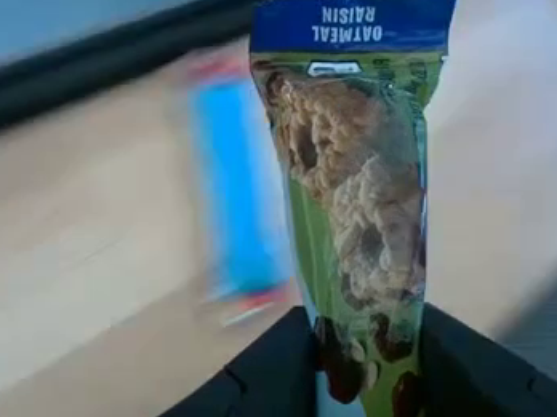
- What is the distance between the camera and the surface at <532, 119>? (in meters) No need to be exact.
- 0.31 meters
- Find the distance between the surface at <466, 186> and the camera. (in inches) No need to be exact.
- 11 inches
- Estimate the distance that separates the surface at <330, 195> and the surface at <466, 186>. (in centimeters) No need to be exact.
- 21 centimeters
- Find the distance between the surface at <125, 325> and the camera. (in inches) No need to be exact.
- 8 inches
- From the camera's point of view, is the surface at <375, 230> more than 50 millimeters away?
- Yes
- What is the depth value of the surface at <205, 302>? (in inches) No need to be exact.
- 9 inches
